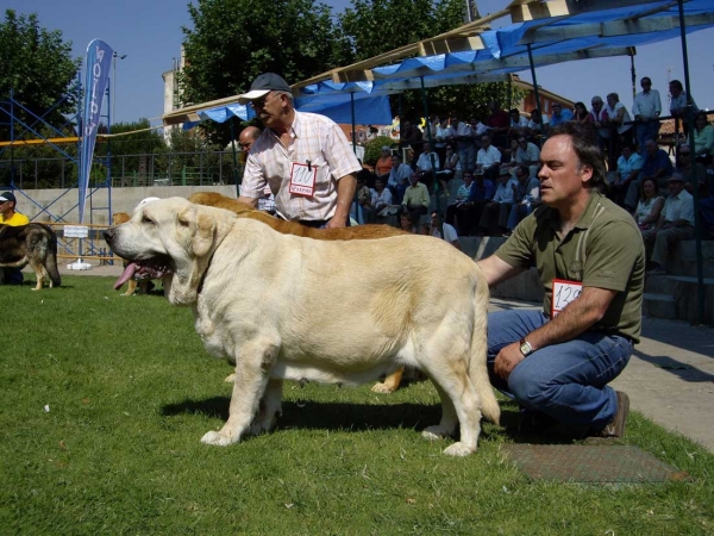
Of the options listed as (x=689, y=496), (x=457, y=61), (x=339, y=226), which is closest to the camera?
(x=689, y=496)

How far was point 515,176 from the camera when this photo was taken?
15.4 metres

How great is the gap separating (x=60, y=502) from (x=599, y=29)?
11323 mm

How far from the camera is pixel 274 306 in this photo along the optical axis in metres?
4.71

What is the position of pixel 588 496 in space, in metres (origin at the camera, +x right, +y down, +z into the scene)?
(1.17, 1.15, 3.81)

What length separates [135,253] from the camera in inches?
187

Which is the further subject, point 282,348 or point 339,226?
point 339,226

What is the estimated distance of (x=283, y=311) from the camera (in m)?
4.73

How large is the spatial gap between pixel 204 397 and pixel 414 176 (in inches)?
504

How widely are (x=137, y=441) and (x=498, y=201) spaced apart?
12.2m

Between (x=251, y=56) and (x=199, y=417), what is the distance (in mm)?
33591

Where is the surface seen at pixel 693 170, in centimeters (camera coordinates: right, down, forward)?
(435, -126, 977)

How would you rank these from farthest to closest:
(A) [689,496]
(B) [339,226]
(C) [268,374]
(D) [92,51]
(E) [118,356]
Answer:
1. (D) [92,51]
2. (E) [118,356]
3. (B) [339,226]
4. (C) [268,374]
5. (A) [689,496]

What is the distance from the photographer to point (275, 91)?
6.43 m

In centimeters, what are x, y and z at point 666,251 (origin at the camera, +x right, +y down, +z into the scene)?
(475, -25, 1155)

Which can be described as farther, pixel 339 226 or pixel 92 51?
pixel 92 51

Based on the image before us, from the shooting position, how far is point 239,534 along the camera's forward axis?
3.31m

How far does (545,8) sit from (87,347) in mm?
6288

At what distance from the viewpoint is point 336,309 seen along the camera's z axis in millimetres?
4766

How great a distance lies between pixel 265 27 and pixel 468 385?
34655mm

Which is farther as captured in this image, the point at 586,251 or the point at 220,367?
the point at 220,367

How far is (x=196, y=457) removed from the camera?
14.2 feet

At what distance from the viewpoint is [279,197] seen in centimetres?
685
